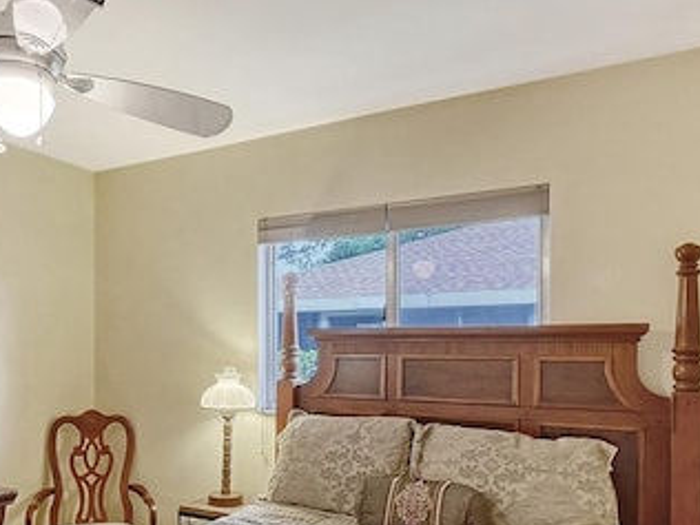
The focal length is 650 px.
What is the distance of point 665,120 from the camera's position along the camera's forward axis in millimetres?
2639

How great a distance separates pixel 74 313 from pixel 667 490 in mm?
3014

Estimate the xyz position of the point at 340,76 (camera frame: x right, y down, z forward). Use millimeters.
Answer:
(-61, -716, 2690)

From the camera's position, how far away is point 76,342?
3.58 metres

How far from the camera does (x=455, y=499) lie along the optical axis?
2.14m

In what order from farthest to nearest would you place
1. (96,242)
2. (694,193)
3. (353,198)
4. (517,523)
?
(96,242)
(353,198)
(694,193)
(517,523)

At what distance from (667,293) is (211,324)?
2.05 metres

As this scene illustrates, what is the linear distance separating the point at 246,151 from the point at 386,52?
112 cm

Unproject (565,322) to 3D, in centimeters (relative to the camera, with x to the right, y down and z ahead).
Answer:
(82, 25, 267)

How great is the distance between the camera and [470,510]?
2.12 meters

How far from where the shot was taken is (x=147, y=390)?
3491mm

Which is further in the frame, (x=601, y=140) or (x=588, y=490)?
(x=601, y=140)

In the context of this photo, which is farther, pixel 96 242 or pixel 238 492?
pixel 96 242

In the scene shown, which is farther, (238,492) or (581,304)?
(238,492)

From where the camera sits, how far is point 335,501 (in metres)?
2.41

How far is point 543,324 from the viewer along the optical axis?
2.73 metres

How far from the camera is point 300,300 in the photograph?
328cm

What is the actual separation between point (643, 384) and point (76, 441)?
286 centimetres

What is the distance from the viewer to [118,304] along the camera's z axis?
3.65m

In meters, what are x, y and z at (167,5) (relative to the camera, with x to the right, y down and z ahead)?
(-0.58, -0.79, 2.08)

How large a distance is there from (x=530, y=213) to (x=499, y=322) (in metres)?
0.45

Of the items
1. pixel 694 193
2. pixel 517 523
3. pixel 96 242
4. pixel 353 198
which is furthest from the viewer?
pixel 96 242

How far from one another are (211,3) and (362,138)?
117cm
